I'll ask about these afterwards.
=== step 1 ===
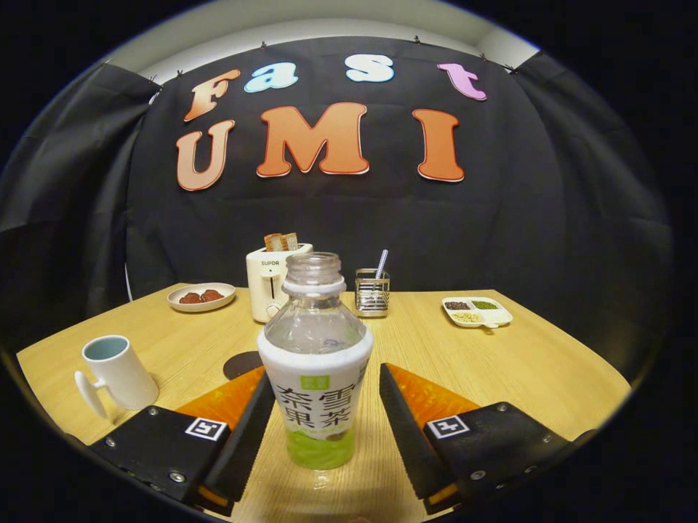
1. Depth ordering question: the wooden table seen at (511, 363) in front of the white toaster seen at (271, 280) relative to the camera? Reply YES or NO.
YES
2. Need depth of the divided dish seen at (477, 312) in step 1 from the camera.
45.2 cm or so.
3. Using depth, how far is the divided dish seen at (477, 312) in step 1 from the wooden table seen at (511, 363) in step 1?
Approximately 19.3 cm.
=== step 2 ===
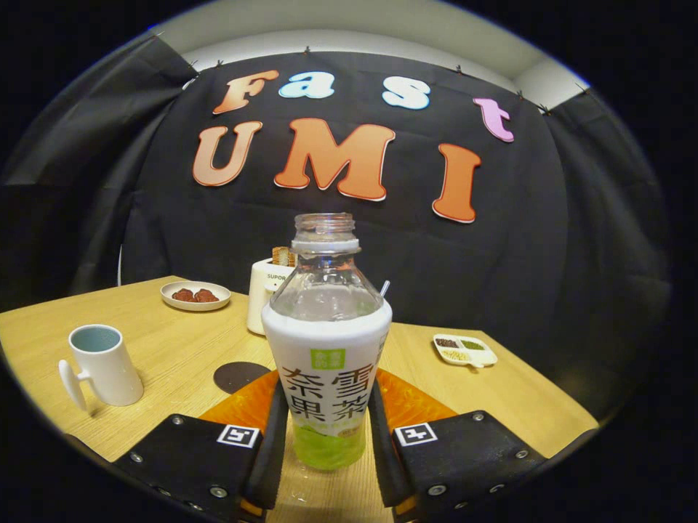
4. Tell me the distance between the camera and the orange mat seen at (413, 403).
Approximately 9.1 cm.
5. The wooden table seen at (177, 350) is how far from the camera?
It's roughly 27.4 cm from the lens.
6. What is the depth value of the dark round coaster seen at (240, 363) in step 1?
Close to 27.6 cm.
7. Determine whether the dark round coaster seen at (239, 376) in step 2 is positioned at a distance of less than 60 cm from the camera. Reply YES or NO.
YES
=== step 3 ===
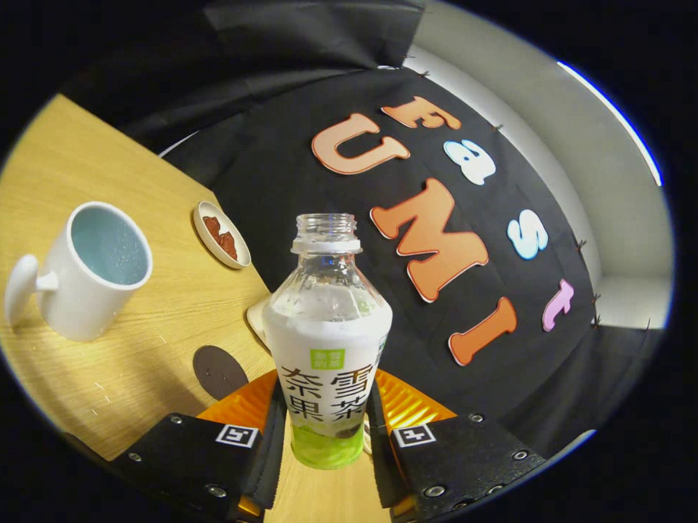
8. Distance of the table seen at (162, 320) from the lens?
Estimated at 21.3 cm.
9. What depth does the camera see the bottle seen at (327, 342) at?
Looks like 7.7 cm.
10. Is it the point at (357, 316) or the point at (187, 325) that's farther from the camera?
The point at (187, 325).
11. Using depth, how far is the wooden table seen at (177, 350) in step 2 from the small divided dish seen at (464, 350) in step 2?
Approximately 55.6 cm.
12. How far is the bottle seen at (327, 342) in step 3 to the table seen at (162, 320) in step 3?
Straight line: 25.9 cm.
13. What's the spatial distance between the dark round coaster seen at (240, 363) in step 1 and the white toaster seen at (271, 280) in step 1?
Just about 17.3 cm.
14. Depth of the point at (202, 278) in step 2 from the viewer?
71.0 cm, roughly.
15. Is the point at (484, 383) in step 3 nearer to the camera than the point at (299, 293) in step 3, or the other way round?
That would be the point at (299, 293) in step 3.
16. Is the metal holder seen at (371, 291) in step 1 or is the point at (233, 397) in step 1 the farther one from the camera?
The metal holder seen at (371, 291) in step 1.
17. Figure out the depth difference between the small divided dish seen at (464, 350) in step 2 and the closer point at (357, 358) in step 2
Close to 36.6 cm.
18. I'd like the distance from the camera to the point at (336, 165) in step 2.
64.5 cm from the camera.
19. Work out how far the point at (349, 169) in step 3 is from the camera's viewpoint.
Looks like 70.4 cm.
